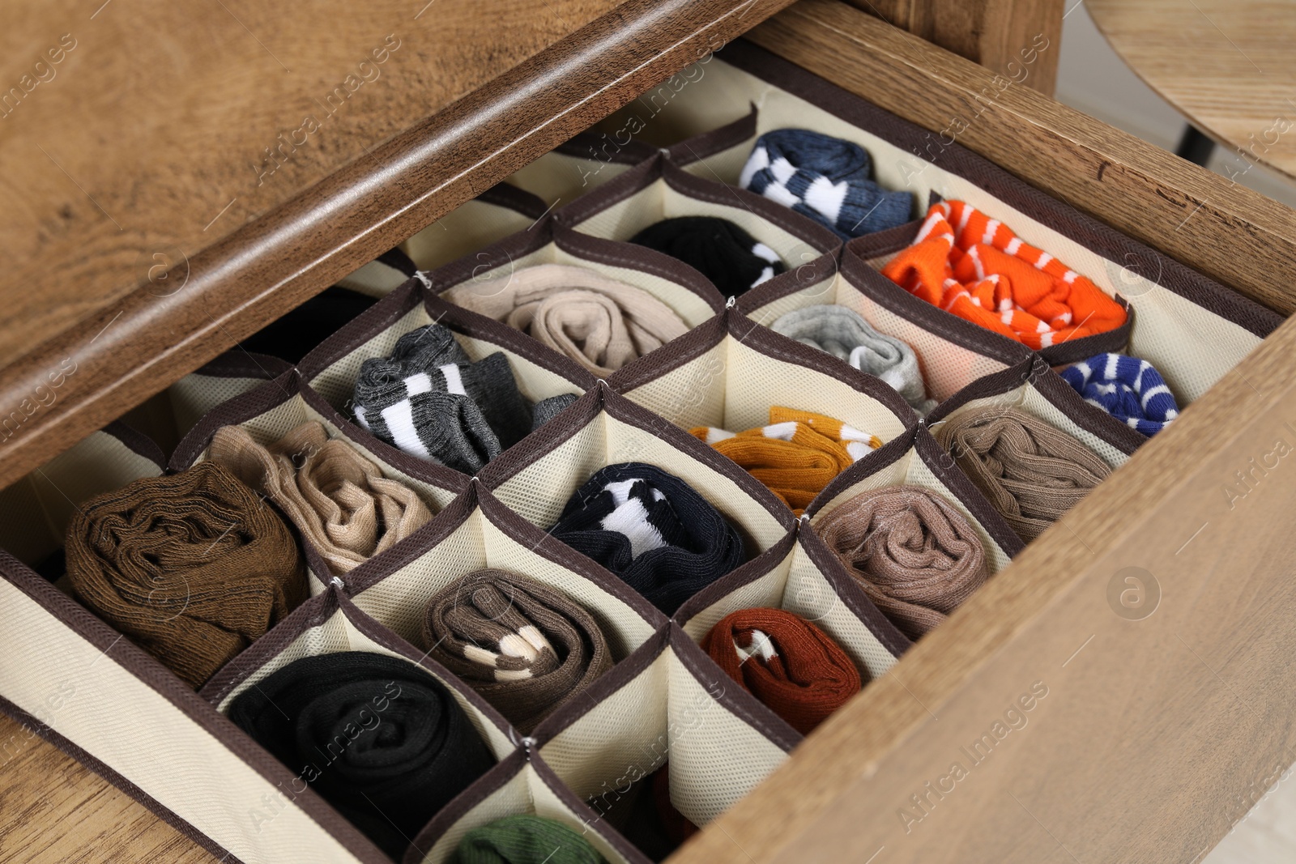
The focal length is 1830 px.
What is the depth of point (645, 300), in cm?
66.4
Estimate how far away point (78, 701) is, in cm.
54.7
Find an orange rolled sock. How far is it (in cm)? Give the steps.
Location: (999, 278)
Opposite edges: (911, 245), (1119, 325)
Apparent size = √((1119 − 911)² + (325 − 245)²) = 223 px
Real size ≈ 8.0 cm
Depth = focal length × real size / apparent size = 1830 × 8.0 / 223 = 65.7 cm
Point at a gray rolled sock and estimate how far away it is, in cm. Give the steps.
Location: (859, 347)
Opposite edges: (792, 311), (935, 401)
Apparent size = √((935 − 792)² + (401 − 311)²) = 169 px
Real size ≈ 6.0 cm
Depth = focal length × real size / apparent size = 1830 × 6.0 / 169 = 65.0 cm
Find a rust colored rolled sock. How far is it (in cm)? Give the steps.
Location: (187, 566)
Opposite edges: (68, 538), (306, 595)
Apparent size = √((306 − 68)² + (595 − 538)²) = 245 px
Real size ≈ 7.5 cm
Depth = focal length × real size / apparent size = 1830 × 7.5 / 245 = 56.0 cm
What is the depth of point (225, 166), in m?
0.48
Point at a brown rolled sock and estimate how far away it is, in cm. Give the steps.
Location: (576, 313)
Opposite edges: (449, 291), (682, 334)
Apparent size = √((682 − 449)² + (334 − 291)²) = 237 px
Real size ≈ 8.6 cm
Depth = focal length × real size / apparent size = 1830 × 8.6 / 237 = 66.4 cm
